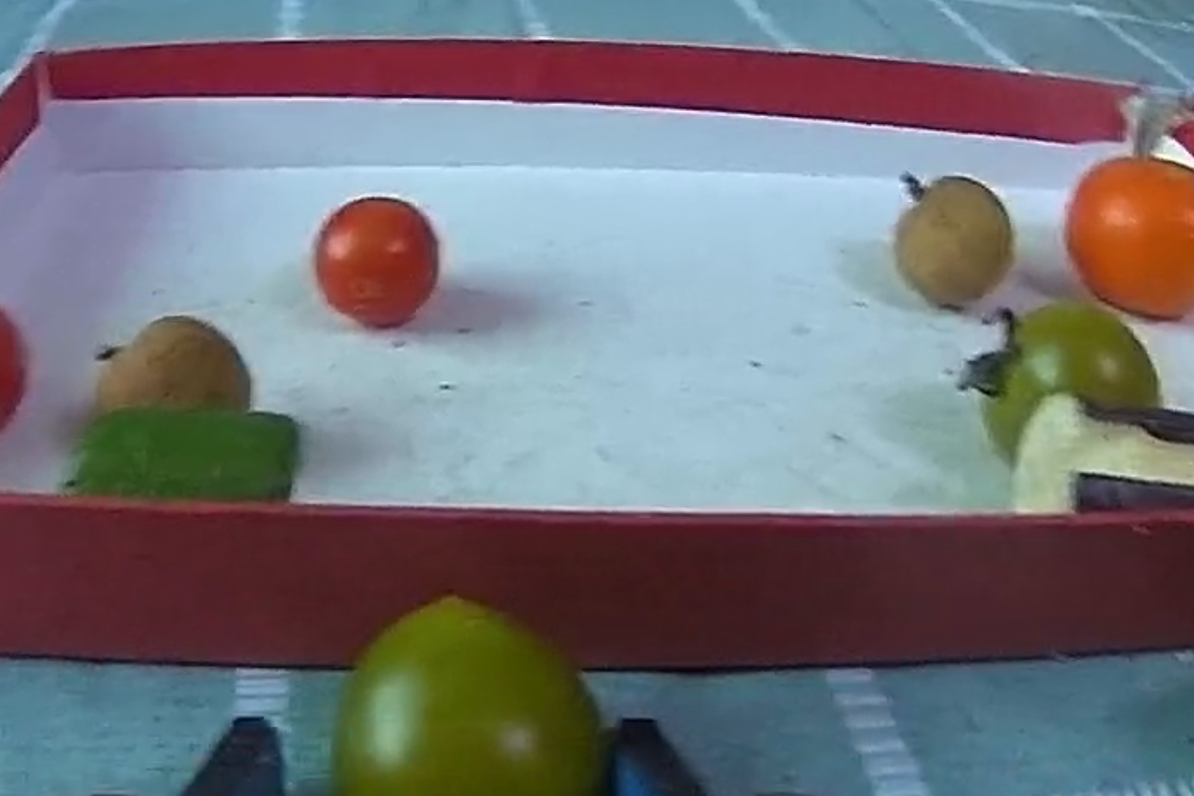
Input: Does the red cherry tomato at (x=375, y=252) come in narrower than 0.01 m?
a) Yes b) No
Output: b)
Input: Up or down in the image: which way must the red cherry tomato at (x=375, y=252) move to reach the green tomato at (x=470, y=745)?
a) up b) down
Output: b)
Input: Is the red-walled tray at (x=747, y=175) supposed to come closer to the camera or go farther from the camera to get to the green tomato at (x=470, y=745)?
a) closer b) farther
Output: a)
Input: In image coordinates, is the green tomato at (x=470, y=745) located right or left of the red-walled tray at (x=747, y=175)?
a) left b) right
Output: a)
Input: Take the red-walled tray at (x=747, y=175) as the reference point: in the frame, is the green tomato at (x=470, y=745) up or down from it?
a) up b) down
Output: b)
